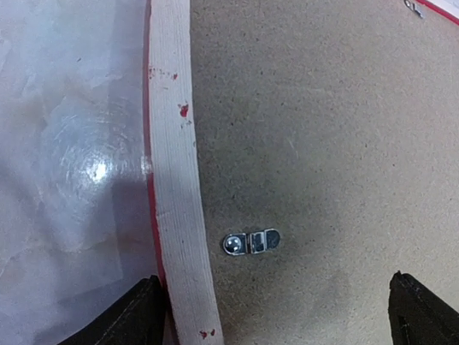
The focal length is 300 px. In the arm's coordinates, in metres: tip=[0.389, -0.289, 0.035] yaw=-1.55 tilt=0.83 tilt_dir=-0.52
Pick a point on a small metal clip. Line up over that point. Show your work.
Small metal clip: at (260, 241)
Going straight down, the gripper lands at: (249, 284)
Offset right in the picture ≈ 0.004 m
Offset up in the picture ≈ 0.017 m
Picture right, in the arm's axes = (cos(yaw), sin(yaw)) = (cos(-1.55), sin(-1.55)) = (0.021, -1.000)
Picture up, in the arm's axes = (-sin(yaw), cos(yaw)) = (1.000, 0.021)
Move = offset right × picture right + offset up × picture up = 0.004 × (0.021, -1.000) + 0.017 × (1.000, 0.021) = (0.017, -0.004) m
Goal = tip + move = (0.389, -0.289) + (0.017, -0.004) = (0.406, -0.293) m
Distance to move = √(0.017² + (-0.004)²) = 0.017 m
Lined up before moving (within 0.02 m)? 0.017 < 0.02, so yes
